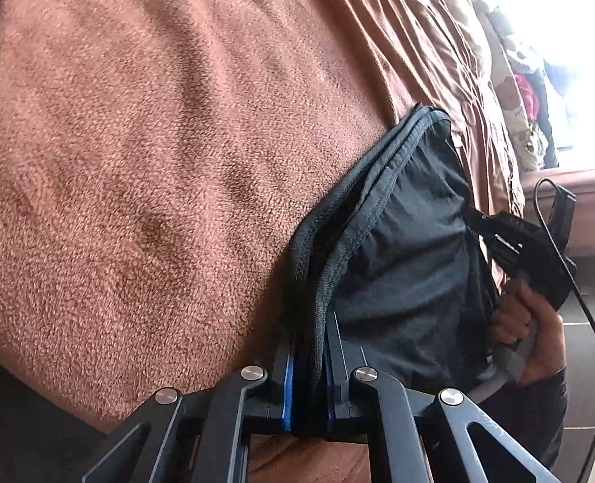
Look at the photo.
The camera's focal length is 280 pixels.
what depth is point (398, 351) at
Use a full sentence. Point (398, 351) is at a depth of 6.4 inches.
Measured from the camera, is point (427, 62) farther than point (324, 157)? (yes/no) yes
Depth ordering question: point (144, 116) in front of point (356, 167) relative to the camera? (yes/no) yes
Depth to point (285, 27), please. Use a full sentence. Measured from the camera, point (285, 27) is 5.4 inches away.
